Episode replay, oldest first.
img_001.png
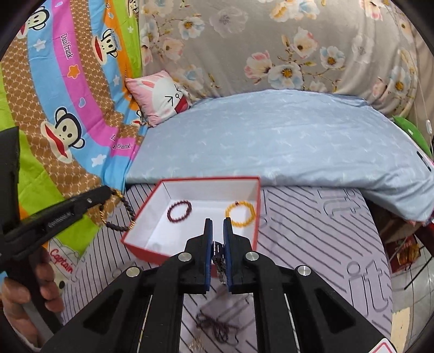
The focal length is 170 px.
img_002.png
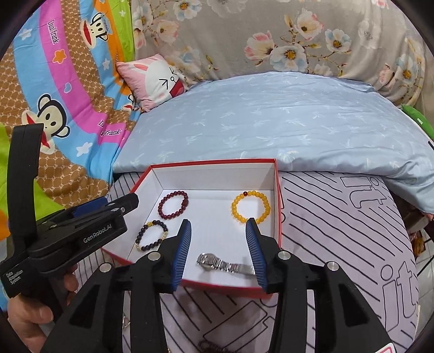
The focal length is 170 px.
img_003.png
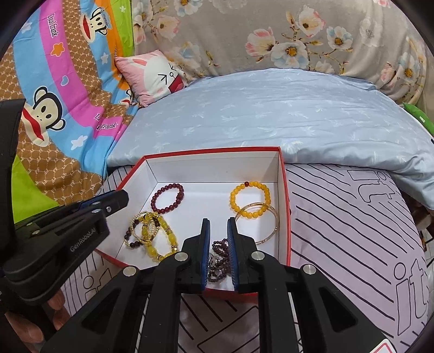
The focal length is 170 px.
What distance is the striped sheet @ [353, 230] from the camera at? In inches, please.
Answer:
roughly 6.3 inches
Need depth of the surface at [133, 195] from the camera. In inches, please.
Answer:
roughly 10.1 inches
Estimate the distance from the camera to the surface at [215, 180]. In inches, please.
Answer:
roughly 11.1 inches
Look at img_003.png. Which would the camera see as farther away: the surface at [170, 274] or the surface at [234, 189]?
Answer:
the surface at [234, 189]
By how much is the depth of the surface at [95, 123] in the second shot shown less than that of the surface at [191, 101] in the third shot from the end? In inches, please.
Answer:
24.0 inches
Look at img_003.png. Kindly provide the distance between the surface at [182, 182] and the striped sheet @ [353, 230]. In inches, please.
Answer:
roughly 11.2 inches
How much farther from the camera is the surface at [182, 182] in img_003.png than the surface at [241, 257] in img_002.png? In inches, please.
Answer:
3.6 inches
